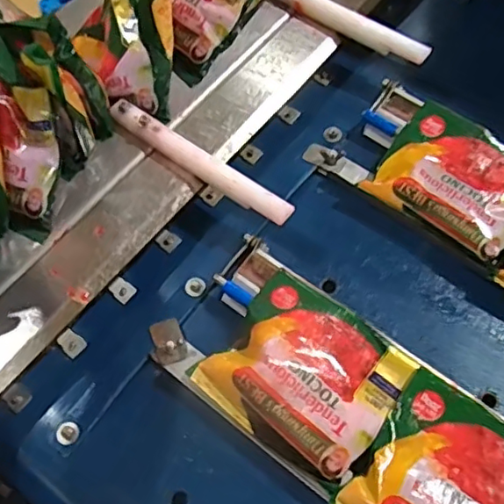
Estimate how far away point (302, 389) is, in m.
0.46
